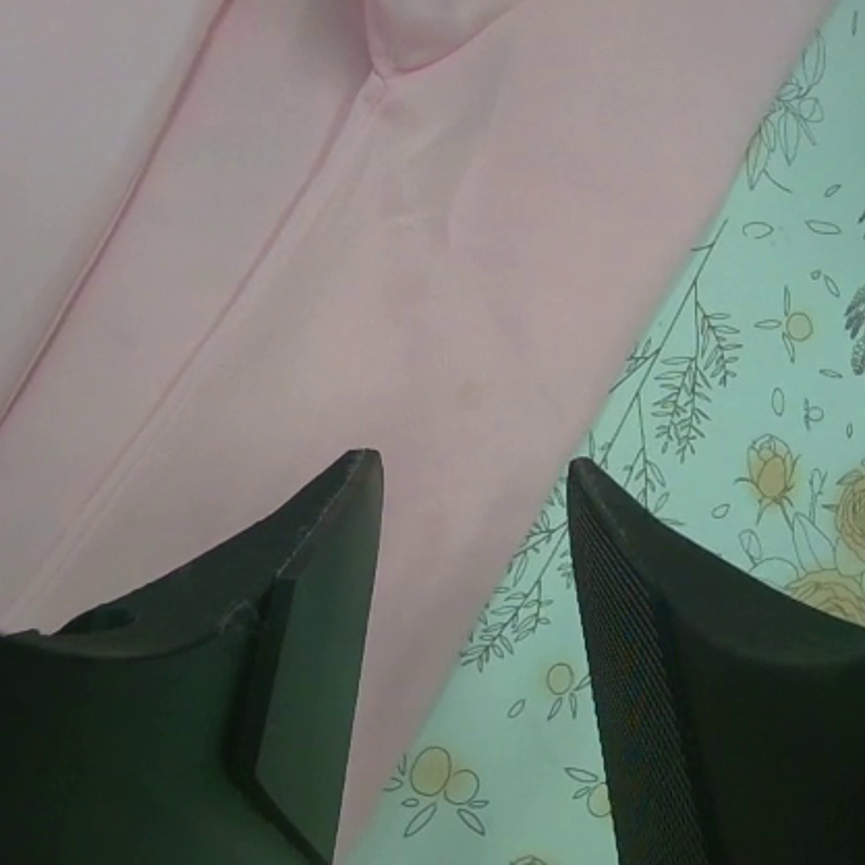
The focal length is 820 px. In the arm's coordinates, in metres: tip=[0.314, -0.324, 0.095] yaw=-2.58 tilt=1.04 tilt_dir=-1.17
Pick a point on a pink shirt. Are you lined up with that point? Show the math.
Pink shirt: at (171, 247)
Going straight down, the gripper lands at: (399, 477)
Gap right in the image ≈ -0.062 m
Gap up in the image ≈ 0.060 m
Image right, in the arm's axes = (cos(yaw), sin(yaw)) = (cos(-2.58), sin(-2.58)) = (-0.846, -0.533)
Image up, in the arm's axes = (-sin(yaw), cos(yaw)) = (0.533, -0.846)
Move = gap right × image right + gap up × image up = -0.062 × (-0.846, -0.533) + 0.060 × (0.533, -0.846) = (0.084, -0.018) m
New position = tip + move = (0.314, -0.324) + (0.084, -0.018) = (0.398, -0.342) m
Length of the move = √(0.084² + (-0.018)²) = 0.086 m
Lined up (within 0.02 m)? 0.086 ≥ 0.02, so no
